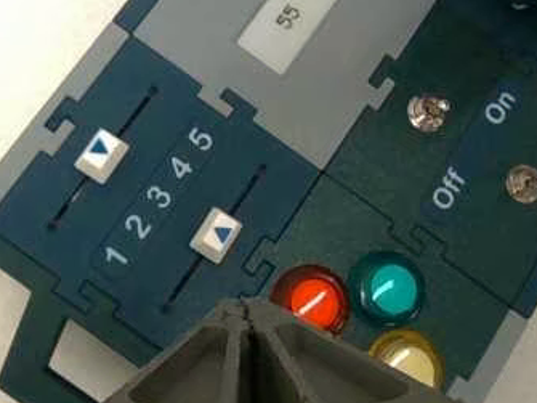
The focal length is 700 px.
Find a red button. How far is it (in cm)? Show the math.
Location: (308, 289)
Endpoints: (283, 276), (347, 314)
Size in the image = sqrt((347 - 283)^2 + (314 - 276)^2) = 74 px
True size ≈ 3.0 cm
Depth = focal length * true size / size in the image = 700 * 3.0 / 74 = 28.4 cm
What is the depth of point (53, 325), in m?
0.275
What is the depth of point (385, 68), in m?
0.309
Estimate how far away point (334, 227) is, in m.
0.294
